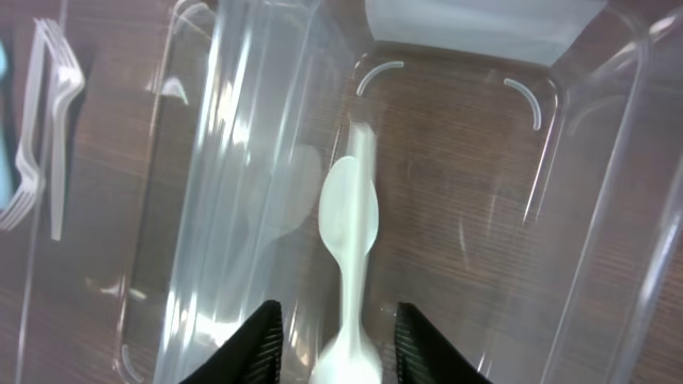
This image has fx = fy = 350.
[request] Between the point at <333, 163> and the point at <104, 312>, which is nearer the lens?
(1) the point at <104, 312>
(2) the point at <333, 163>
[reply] 2
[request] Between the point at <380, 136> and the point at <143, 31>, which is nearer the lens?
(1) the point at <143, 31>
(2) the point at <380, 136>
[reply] 2
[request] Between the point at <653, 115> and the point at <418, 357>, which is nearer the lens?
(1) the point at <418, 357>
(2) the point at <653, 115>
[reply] 1
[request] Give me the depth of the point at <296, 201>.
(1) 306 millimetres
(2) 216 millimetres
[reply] 2
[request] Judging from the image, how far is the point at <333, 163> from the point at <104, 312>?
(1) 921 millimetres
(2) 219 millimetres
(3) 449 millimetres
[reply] 2
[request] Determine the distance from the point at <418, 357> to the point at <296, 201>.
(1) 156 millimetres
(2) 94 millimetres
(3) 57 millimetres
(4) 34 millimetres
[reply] 1
